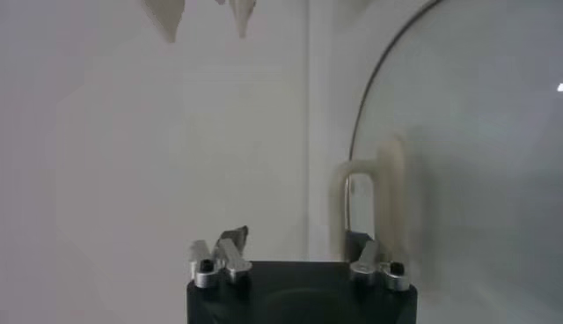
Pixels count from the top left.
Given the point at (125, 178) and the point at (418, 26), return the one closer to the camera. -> point at (418, 26)
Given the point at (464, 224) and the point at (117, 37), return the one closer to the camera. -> point at (464, 224)
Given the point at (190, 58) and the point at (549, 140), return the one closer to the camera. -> point at (549, 140)
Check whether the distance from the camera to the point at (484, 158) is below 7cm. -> no
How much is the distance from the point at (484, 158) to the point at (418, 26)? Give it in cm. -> 10.9
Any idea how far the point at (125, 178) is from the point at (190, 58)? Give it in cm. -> 25.4
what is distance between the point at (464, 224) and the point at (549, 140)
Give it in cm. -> 6.7
